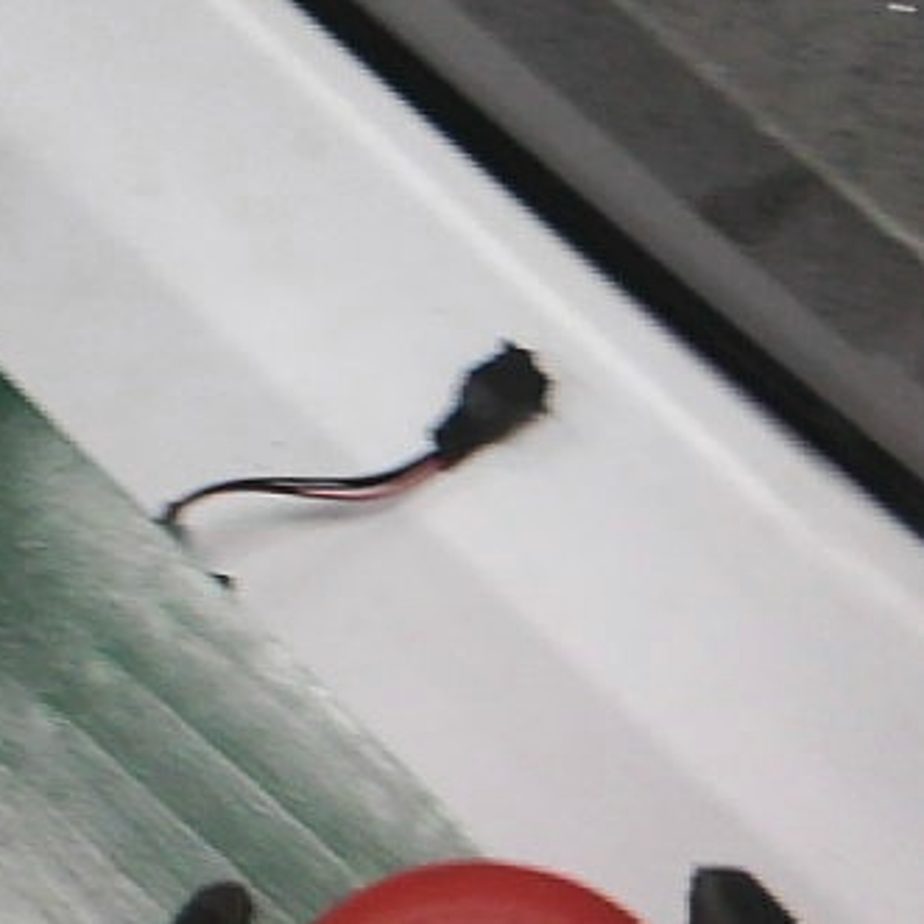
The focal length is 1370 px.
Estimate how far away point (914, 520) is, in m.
0.400
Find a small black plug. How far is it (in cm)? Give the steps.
Position in the image: (506, 389)
Edges: (432, 438), (537, 368)
Apparent size = √((537 − 432)² + (438 − 368)²) = 126 px
Real size ≈ 3.6 cm
Distance from the camera = focal length × real size / apparent size = 1370 × 3.6 / 126 = 39.1 cm
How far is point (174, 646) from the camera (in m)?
0.285
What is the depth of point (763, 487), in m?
0.401
